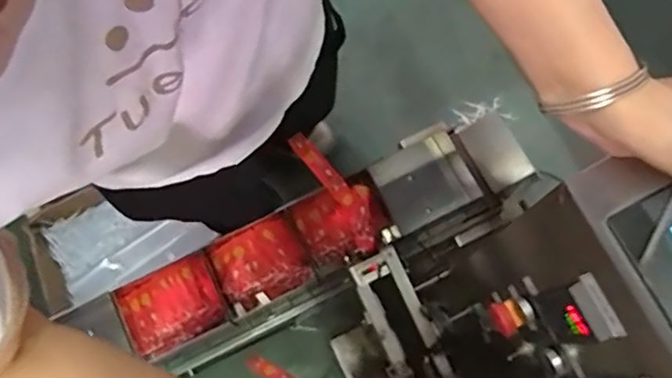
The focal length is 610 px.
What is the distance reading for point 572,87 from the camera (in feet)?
1.110

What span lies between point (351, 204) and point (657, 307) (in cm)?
64.0

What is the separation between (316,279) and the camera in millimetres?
1031

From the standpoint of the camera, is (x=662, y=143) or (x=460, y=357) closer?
(x=662, y=143)

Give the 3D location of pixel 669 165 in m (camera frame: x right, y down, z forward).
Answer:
(0.186, -0.013, 0.337)

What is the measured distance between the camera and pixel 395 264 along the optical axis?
0.916 metres

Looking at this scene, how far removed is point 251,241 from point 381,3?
0.750 metres

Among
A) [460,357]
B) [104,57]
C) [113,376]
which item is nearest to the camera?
[104,57]

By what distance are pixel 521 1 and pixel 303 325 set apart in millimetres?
1041

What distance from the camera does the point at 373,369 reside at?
1111mm

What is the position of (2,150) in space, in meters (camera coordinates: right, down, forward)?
(-0.135, -0.016, 0.245)

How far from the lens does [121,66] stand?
0.960ft

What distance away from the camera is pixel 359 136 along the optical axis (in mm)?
1423

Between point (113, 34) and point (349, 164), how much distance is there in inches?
44.63

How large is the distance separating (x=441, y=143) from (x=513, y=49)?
29.18 inches

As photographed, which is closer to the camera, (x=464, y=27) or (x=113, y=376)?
(x=113, y=376)

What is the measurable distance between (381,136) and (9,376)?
112.3 centimetres

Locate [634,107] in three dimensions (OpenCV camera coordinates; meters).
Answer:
(0.160, -0.044, 0.324)

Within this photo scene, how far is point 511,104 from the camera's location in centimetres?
141.4

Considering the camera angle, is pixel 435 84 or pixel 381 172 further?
pixel 435 84

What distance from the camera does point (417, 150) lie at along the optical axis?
112.8 cm

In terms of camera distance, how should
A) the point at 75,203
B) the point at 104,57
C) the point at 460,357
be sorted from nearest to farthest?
1. the point at 104,57
2. the point at 460,357
3. the point at 75,203

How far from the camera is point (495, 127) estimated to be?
41.17 inches
